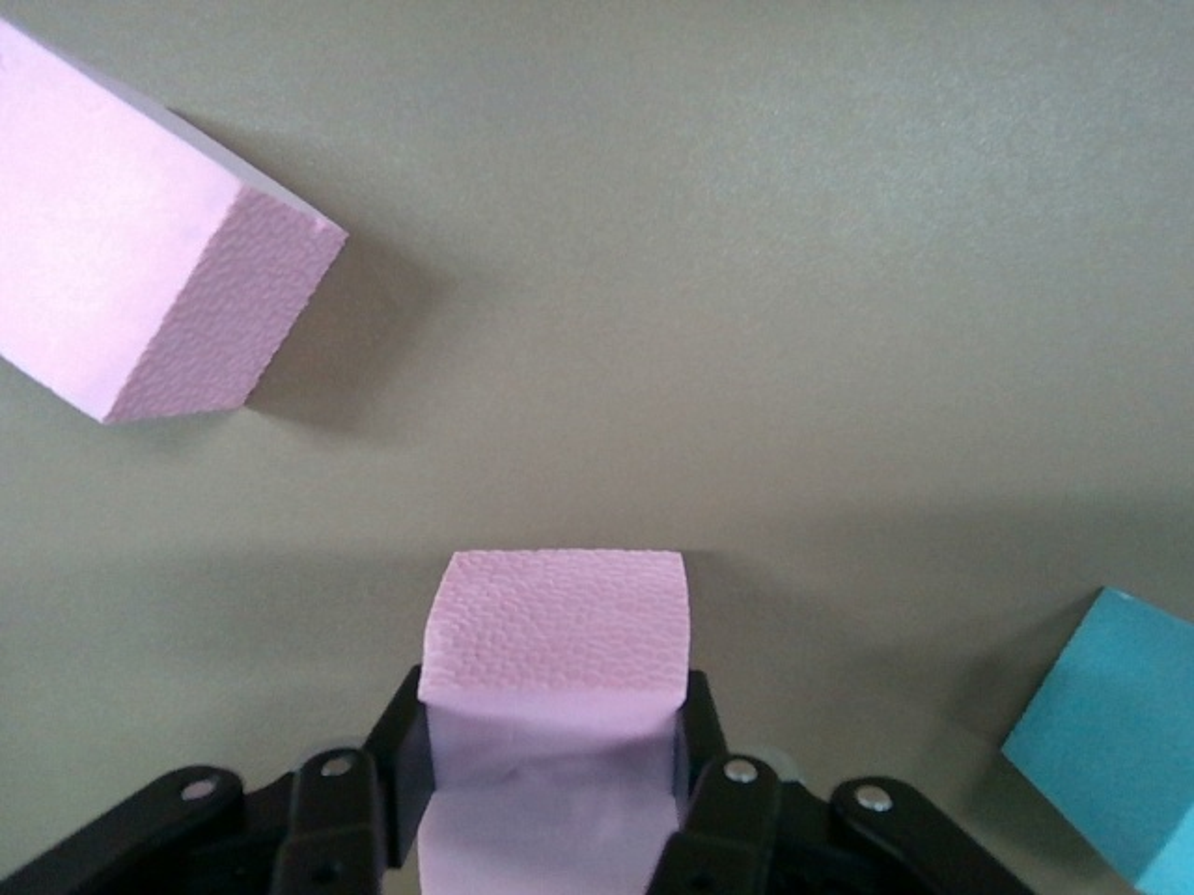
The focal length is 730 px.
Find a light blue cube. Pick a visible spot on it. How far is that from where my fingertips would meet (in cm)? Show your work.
Where the fingertips would meet: at (557, 728), depth ~ 16.4 cm
Light blue cube: at (1120, 737), depth ~ 18.1 cm
Ahead = object depth - fingertip depth = 18.1 - 16.4 = 1.7 cm
Right of the fingertips ~ 14.1 cm
Down from the fingertips ~ 0.9 cm
Distance = sqrt(ahead**2 + right**2 + down**2) = sqrt(1.7**2 + 14.1**2 + 0.9**2) = 14.2 cm
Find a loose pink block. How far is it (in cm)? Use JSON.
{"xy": [140, 261], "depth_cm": 14.2}
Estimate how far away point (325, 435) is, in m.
0.205
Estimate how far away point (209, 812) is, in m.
0.102
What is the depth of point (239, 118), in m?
0.194
